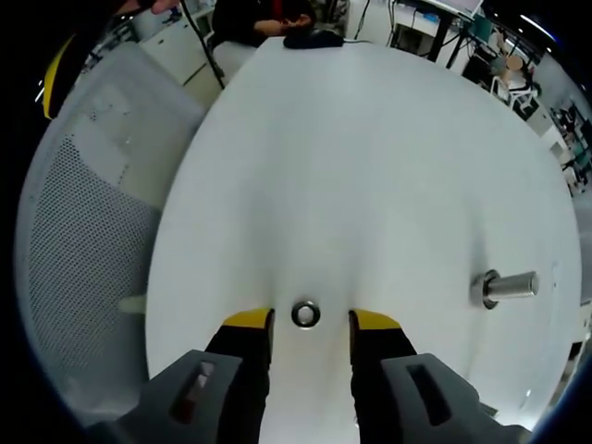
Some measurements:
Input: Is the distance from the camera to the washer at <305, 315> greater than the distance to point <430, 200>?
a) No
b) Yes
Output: a
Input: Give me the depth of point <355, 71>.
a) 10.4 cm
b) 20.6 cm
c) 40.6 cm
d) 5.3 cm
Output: b
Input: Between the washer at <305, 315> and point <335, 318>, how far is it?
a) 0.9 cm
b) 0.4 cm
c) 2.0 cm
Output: c
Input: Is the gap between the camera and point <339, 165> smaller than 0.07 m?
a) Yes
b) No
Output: b
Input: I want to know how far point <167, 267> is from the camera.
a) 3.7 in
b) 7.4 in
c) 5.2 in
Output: c
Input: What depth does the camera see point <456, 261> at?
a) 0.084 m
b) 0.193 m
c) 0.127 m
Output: c
